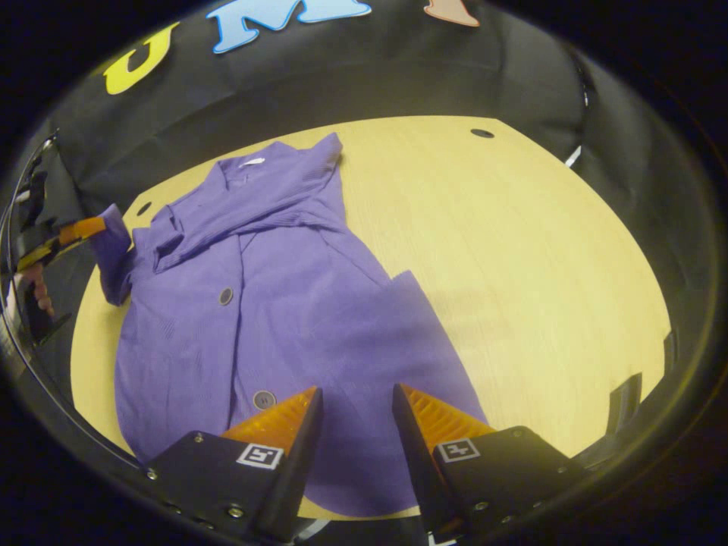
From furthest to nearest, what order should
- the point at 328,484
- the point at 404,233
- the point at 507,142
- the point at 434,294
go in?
the point at 507,142, the point at 404,233, the point at 434,294, the point at 328,484

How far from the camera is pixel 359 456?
0.118 meters

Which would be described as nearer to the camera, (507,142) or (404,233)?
(404,233)

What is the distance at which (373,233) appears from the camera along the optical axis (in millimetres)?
245

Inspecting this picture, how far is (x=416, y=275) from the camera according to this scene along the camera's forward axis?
209mm

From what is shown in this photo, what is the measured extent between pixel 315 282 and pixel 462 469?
0.595ft

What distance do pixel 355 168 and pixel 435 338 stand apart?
0.287 meters

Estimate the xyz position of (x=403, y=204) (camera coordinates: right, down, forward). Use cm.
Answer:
(4.5, -8.8, 27.0)

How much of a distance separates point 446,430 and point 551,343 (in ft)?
0.460

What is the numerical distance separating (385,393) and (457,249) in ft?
0.514

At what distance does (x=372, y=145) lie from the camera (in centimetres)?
38.5

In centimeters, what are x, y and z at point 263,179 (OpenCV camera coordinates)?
(-13.5, -15.1, 30.6)

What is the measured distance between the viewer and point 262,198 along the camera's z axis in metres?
0.279

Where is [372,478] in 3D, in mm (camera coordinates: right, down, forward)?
(10, 147, 107)

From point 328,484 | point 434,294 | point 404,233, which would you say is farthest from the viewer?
point 404,233

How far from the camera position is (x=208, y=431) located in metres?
0.127

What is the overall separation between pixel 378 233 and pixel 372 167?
155mm

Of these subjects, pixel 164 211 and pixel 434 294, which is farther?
pixel 164 211

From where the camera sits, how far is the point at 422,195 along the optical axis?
0.279 meters

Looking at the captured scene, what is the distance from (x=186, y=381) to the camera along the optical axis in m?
0.157

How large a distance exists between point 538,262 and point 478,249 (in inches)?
2.61

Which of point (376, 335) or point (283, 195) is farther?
point (283, 195)

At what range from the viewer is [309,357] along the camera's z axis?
166 mm
